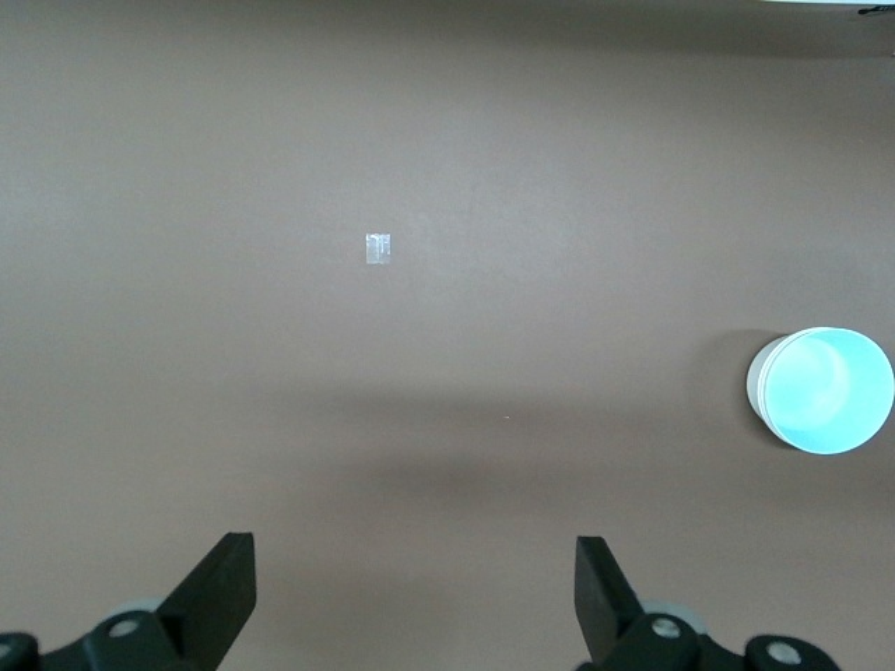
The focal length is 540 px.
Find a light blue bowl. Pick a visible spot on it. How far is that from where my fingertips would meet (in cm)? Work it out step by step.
Where the fingertips would meet: pixel (417, 546), depth ≈ 16.4 cm
Light blue bowl: pixel (821, 383), depth ≈ 54.6 cm
Forward = object depth - fingertip depth = 54.6 - 16.4 = 38.2 cm
Right of the fingertips ≈ 38.6 cm
Down from the fingertips ≈ -1.9 cm
Total distance = √(forward² + right² + down²) = √(38.2² + 38.6² + (-1.9)²) = 54.3 cm
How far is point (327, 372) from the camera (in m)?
0.568
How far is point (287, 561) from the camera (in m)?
0.586
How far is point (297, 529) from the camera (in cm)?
58.3
